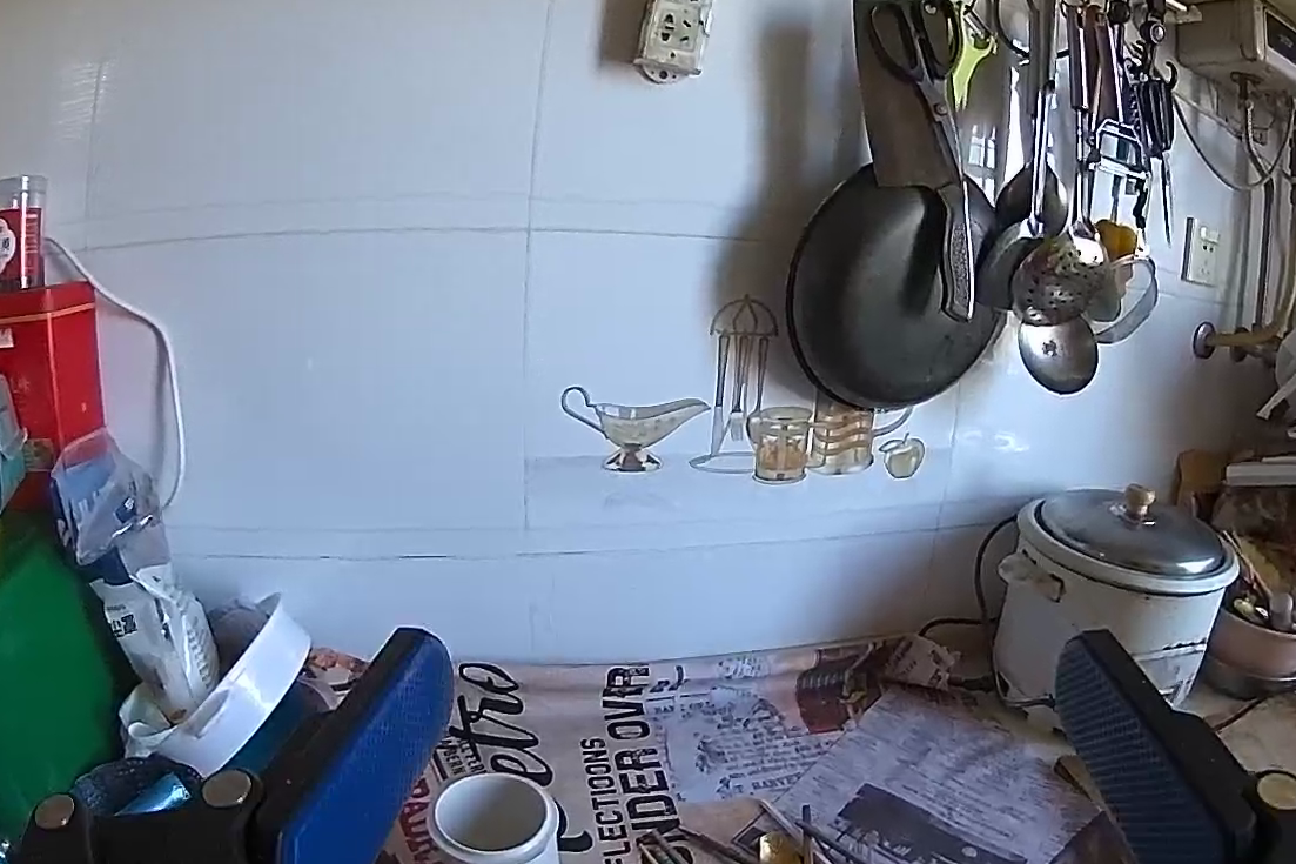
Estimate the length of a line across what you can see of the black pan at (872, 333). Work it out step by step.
Real size ≈ 15.0 cm
Edge pixels: (790, 338), (942, 258)
Size in pixels = √((942 - 790)² + (338 - 258)²) = 172 px
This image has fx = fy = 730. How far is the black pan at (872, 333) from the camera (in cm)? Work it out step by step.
Distance = focal length × real size / size in pixels = 730 × 15.0 / 172 = 63.7 cm
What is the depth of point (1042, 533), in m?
0.683
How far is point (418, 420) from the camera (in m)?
0.573
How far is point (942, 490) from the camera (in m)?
0.769
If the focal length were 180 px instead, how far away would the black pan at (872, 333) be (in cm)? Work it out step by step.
Distance = focal length × real size / size in pixels = 180 × 15.0 / 172 = 15.7 cm
